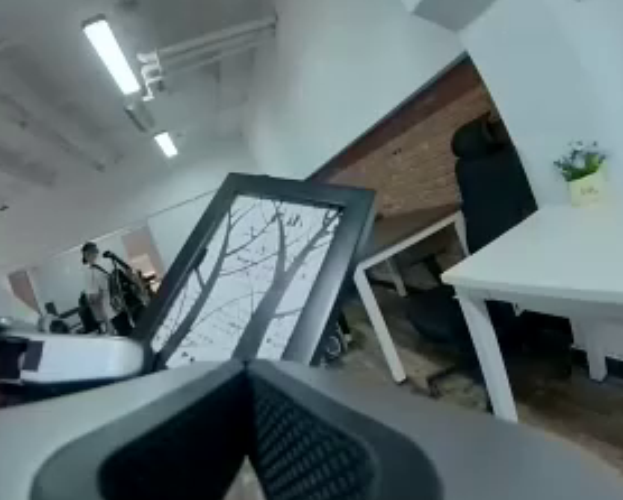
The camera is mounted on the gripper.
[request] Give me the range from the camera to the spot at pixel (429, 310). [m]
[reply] Approx. 1.491 metres
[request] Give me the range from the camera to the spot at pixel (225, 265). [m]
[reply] Approx. 0.201 metres
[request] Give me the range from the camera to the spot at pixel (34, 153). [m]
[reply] Approx. 3.764 metres
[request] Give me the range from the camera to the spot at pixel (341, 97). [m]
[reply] Approx. 2.355 metres
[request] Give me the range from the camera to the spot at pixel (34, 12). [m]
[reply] Approx. 1.698 metres
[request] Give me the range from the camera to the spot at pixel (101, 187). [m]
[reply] Approx. 4.788 metres
